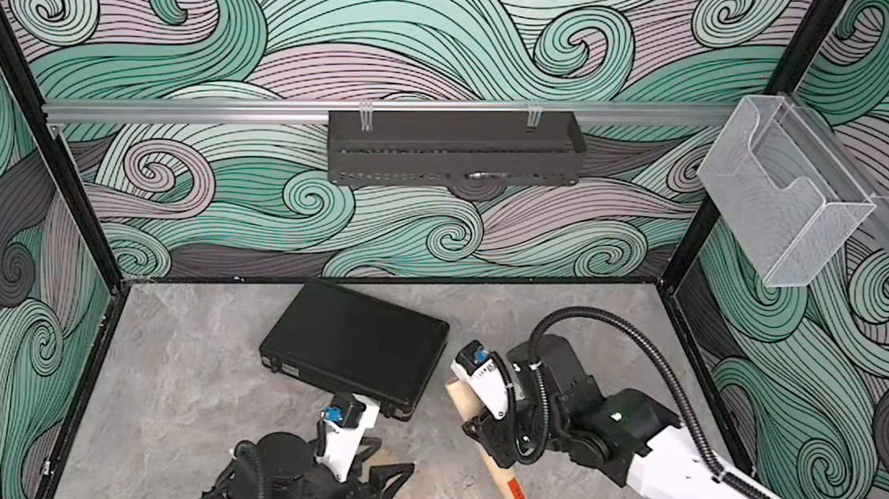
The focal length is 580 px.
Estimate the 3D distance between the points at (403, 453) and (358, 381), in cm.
14.3
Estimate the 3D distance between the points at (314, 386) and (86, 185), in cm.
57.2
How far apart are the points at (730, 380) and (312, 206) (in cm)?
85.4
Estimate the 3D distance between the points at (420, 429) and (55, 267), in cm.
71.6
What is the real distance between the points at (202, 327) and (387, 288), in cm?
38.7
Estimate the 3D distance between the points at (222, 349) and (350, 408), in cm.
56.6
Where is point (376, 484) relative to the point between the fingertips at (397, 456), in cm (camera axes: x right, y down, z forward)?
-2.7, 1.4, -8.2
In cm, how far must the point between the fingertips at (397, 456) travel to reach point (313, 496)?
14.1
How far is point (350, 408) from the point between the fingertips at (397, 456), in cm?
14.3
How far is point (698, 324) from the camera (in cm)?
118.2
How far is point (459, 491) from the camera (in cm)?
93.5
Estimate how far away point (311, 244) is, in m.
1.211
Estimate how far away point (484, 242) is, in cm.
121.2
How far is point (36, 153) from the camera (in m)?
1.000
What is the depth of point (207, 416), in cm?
103.1
